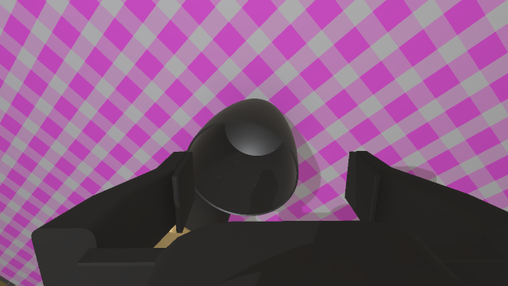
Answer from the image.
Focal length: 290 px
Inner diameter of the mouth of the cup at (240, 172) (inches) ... 3.1
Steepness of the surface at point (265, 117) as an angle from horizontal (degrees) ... 86
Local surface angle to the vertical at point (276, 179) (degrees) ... 8
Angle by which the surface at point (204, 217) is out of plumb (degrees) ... 0
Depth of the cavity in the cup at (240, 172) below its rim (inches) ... 2.8
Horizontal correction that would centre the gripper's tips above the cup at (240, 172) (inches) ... 1.8
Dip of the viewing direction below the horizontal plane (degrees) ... 60
